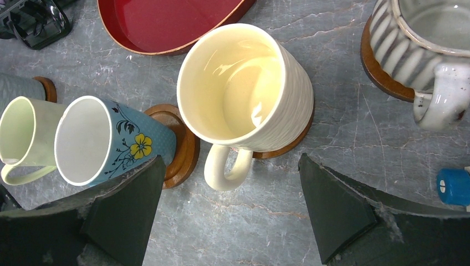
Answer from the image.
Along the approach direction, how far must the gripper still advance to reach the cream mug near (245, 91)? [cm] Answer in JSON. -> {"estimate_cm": 11.3}
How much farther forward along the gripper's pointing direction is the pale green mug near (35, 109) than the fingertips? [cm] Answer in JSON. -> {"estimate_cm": 11.8}
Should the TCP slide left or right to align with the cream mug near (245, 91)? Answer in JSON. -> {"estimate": "right"}
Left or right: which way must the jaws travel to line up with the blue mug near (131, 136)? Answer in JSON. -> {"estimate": "left"}
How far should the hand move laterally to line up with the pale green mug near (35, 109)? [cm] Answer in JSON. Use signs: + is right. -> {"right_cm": -23.4}
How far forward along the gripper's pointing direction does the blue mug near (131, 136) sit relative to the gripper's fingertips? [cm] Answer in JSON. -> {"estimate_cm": 5.3}
